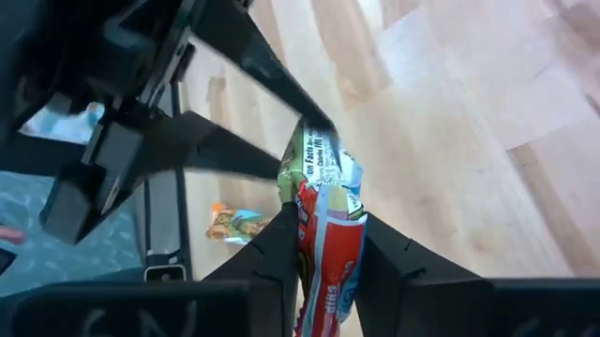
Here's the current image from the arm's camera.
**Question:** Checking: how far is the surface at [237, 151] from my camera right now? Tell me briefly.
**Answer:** The distance from the camera to the surface at [237, 151] is 15.4 centimeters.

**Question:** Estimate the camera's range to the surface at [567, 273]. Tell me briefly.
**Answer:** The surface at [567, 273] has a depth from the camera of 15.3 centimeters.

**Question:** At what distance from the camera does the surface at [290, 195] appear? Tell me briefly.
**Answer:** The surface at [290, 195] is at a depth of 11.8 centimeters.

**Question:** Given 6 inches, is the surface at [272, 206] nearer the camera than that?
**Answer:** nope

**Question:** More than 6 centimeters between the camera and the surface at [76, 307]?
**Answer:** nope

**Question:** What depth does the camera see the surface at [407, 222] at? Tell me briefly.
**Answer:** The distance between the lens and the surface at [407, 222] is 20.7 centimeters.

